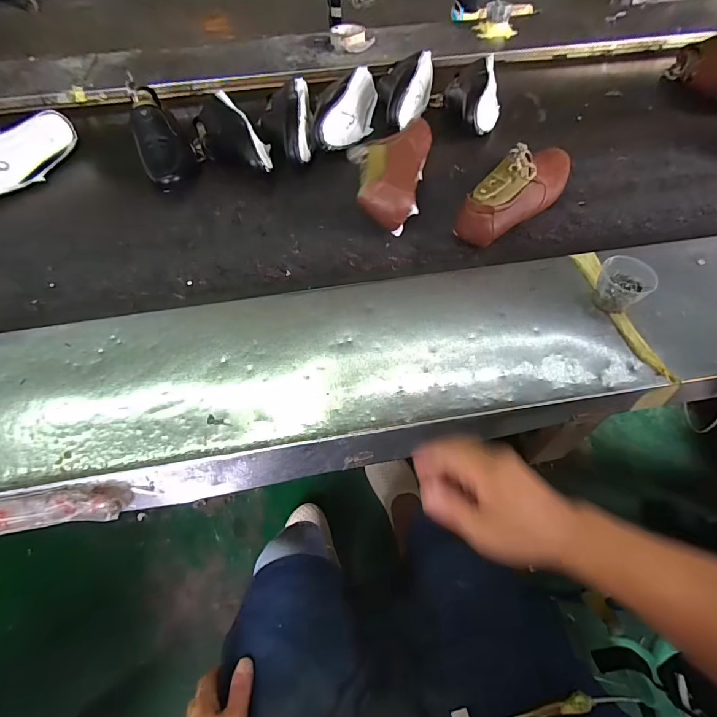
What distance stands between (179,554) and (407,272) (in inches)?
35.94

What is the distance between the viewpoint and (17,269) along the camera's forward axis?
65.5 centimetres

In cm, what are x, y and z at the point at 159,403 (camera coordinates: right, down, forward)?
(-23.3, 5.2, 48.0)

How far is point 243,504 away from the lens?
1087mm

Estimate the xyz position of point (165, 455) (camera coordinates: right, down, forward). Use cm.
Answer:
(-21.2, 10.7, 44.9)

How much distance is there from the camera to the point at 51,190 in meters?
0.811

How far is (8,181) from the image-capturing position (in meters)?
0.776

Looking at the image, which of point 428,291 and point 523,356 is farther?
point 428,291

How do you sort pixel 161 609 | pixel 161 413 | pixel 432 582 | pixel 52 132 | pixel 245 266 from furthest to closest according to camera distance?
pixel 161 609 > pixel 52 132 > pixel 245 266 > pixel 432 582 > pixel 161 413

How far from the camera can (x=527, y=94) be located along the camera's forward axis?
3.024 feet

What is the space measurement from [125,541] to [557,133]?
1.416m

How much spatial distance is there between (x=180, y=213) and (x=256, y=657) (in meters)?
0.687

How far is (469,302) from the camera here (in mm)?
546

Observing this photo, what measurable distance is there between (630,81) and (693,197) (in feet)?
1.629

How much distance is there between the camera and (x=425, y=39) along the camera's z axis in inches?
40.97

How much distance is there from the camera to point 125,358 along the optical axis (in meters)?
0.519

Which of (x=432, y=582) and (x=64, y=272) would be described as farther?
(x=64, y=272)

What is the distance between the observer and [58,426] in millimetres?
469

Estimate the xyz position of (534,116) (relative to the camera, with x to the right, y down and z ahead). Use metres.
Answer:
(0.388, -0.534, 0.903)

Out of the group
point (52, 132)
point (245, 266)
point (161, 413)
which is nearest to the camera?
point (161, 413)

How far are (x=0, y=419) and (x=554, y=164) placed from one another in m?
0.886

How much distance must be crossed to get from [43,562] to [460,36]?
5.554 feet

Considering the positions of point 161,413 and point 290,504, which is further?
point 290,504
